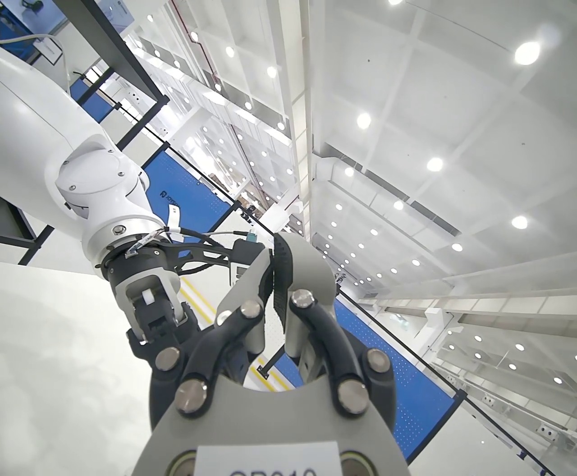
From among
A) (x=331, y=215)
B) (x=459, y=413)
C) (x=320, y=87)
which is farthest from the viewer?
(x=331, y=215)

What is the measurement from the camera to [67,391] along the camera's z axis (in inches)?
10.44

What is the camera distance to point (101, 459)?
23.1cm

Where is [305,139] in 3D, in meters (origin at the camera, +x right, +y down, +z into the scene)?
(0.417, -1.752, 3.866)

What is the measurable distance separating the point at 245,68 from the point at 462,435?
530.8 centimetres

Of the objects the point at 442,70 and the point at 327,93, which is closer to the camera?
the point at 442,70

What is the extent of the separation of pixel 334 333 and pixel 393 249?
5.748m

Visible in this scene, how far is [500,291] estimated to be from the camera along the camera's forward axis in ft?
11.817

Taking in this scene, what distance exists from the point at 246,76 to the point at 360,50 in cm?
206.2

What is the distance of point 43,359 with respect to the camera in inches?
10.74

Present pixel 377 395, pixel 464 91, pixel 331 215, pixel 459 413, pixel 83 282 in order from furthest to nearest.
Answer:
pixel 331 215 → pixel 464 91 → pixel 459 413 → pixel 83 282 → pixel 377 395

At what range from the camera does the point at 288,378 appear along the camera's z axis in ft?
6.474

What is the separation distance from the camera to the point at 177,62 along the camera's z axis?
14.106 feet

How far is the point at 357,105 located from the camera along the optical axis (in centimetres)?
298.3

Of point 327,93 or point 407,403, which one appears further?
point 327,93

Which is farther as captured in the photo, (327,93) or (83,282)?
(327,93)

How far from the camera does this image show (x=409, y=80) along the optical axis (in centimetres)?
232.5

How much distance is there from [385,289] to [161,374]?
7.804 meters

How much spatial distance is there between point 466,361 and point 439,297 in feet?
5.747

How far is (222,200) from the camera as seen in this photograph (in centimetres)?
221.1

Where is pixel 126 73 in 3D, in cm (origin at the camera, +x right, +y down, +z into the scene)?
(-49.5, -52.5, 65.1)

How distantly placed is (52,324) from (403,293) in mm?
7124

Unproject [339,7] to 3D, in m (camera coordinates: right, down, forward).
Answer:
(0.634, -2.540, 2.189)
